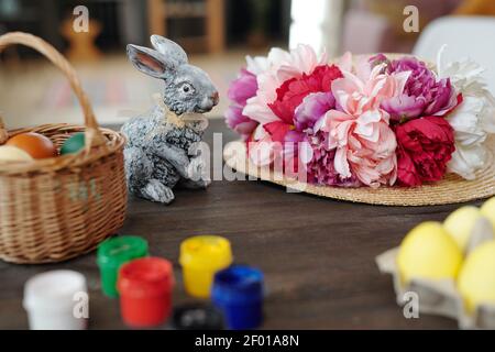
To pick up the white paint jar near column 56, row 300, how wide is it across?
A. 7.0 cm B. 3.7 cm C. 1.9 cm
B
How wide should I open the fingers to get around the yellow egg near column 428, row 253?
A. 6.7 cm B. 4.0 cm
B
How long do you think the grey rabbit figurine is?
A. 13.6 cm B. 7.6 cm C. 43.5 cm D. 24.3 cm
A
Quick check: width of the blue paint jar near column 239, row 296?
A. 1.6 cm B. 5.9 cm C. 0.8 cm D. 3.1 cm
D
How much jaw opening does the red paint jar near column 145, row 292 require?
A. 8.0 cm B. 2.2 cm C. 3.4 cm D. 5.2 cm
C
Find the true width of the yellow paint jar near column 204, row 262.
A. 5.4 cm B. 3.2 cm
B
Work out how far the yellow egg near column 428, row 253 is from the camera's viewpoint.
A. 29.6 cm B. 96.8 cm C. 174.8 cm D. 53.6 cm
D
